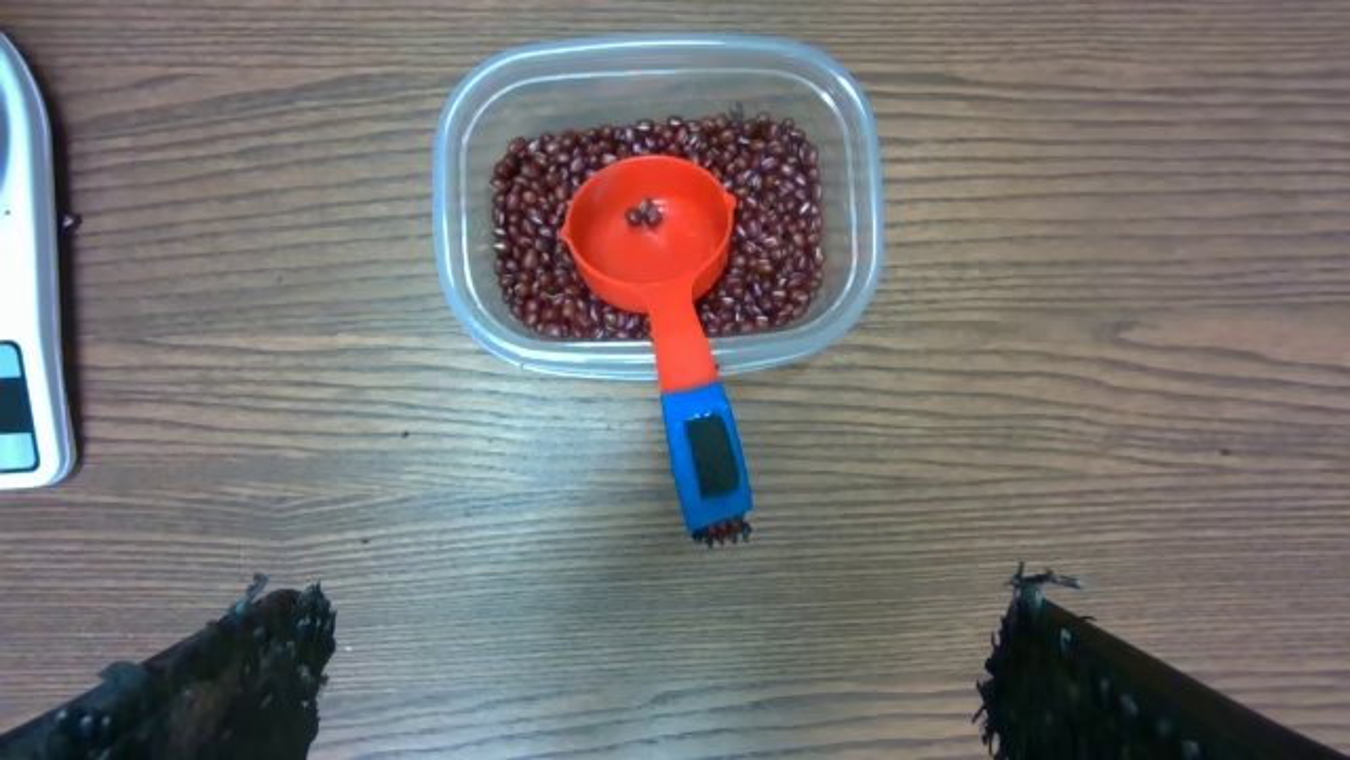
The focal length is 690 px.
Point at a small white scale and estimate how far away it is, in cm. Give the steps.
Pixel: (34, 414)
Edges: (37, 91), (37, 486)
Size in pixels = 486 − 91 = 395 px
True size ≈ 16.8 cm
Depth = focal length × true size / size in pixels = 690 × 16.8 / 395 = 29.3 cm
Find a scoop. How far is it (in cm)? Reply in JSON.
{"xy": [648, 267], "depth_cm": 26.7}
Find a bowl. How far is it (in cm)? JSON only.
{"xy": [579, 85], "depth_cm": 25.4}
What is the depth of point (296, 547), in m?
0.305
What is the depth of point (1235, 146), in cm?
32.5
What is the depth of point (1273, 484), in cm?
32.3
